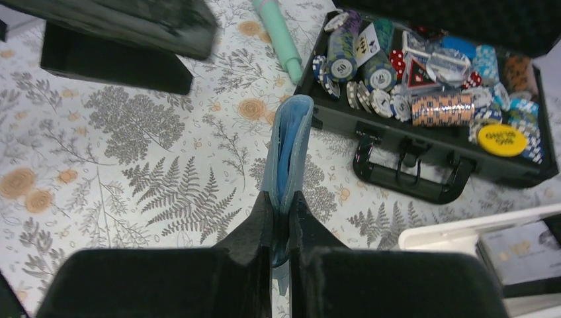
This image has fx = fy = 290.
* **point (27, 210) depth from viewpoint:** 32.6 centimetres
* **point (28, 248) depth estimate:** 30.6 centimetres
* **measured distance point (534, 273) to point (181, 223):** 40.1 centimetres
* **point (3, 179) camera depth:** 34.2 centimetres
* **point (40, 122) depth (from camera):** 38.2 centimetres
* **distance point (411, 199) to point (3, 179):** 50.3 centimetres
